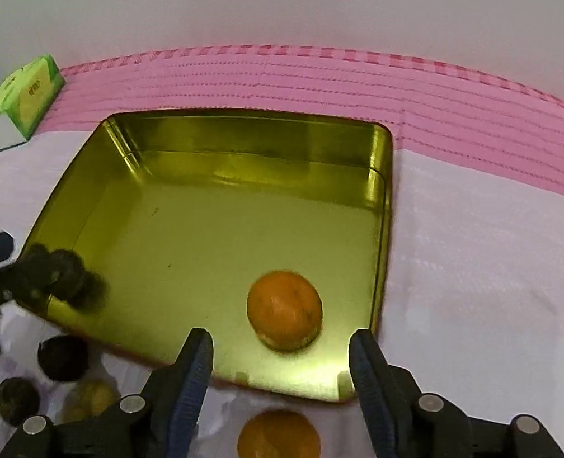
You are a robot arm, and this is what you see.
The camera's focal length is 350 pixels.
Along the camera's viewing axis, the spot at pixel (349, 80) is 32.3cm out.
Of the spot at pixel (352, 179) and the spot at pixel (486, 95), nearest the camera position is the spot at pixel (352, 179).
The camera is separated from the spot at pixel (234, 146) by 27.1cm.
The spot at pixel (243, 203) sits 25.2cm from the camera.
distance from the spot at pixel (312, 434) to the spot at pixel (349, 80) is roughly 31.2cm
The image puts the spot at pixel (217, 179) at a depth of 26.7cm.
